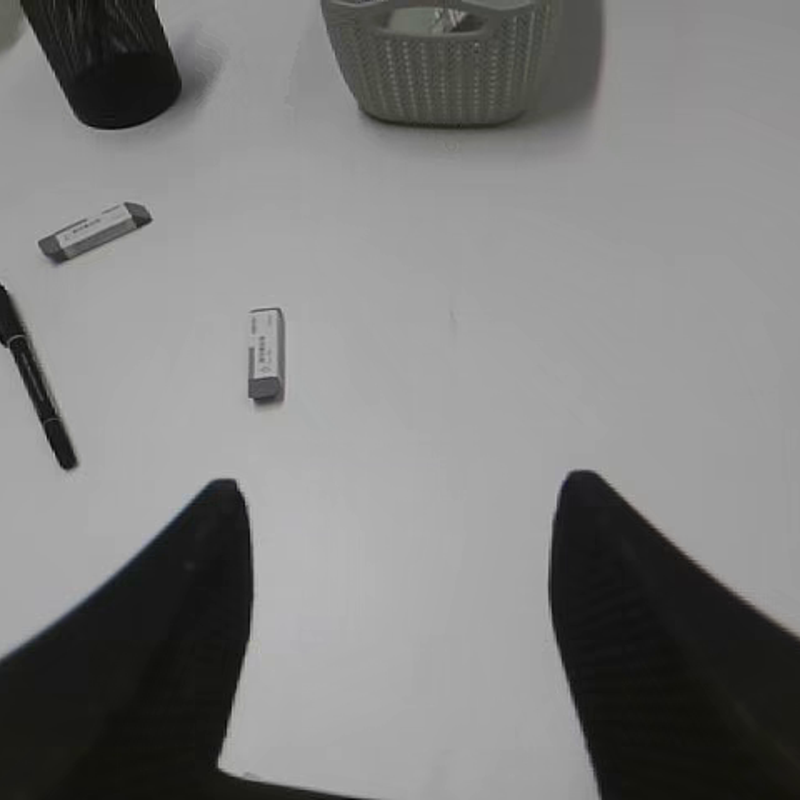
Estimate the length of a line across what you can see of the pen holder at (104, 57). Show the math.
Real span ≈ 7.4 cm
Opposite edges: (54, 71), (164, 33)
Span in pixels = sqrt((164 - 54)^2 + (71 - 33)^2) = 116 px
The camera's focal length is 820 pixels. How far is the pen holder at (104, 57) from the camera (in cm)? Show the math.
Depth = focal length * real span / span in pixels = 820 * 7.4 / 116 = 52.3 cm
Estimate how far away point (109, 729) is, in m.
0.066
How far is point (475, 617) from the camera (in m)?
0.343
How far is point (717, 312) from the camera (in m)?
0.425
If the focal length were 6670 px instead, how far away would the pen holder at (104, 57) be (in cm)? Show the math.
Depth = focal length * real span / span in pixels = 6670 * 7.4 / 116 = 425.5 cm
